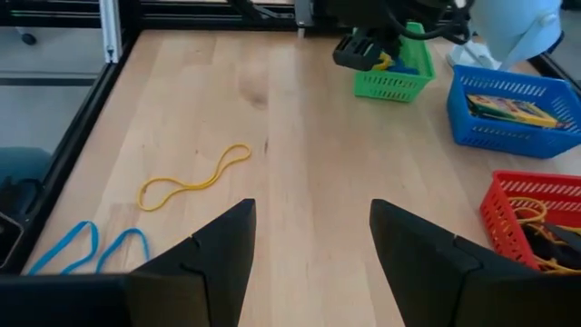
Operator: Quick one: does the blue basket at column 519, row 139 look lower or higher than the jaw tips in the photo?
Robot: higher
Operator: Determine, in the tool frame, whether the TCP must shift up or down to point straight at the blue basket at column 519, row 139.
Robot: down
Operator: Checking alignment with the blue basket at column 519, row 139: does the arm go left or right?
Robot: right
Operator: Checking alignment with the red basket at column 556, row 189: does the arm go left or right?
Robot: right
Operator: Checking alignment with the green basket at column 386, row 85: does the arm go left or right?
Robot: right
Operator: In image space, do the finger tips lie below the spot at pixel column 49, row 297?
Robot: no
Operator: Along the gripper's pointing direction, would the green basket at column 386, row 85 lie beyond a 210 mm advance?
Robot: yes
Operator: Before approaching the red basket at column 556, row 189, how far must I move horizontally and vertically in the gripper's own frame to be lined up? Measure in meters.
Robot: right 0.274 m; down 0.082 m
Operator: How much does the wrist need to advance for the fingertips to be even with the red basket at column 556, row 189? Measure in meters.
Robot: about 0.187 m
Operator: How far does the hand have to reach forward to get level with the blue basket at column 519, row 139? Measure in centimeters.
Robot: about 26.0 cm
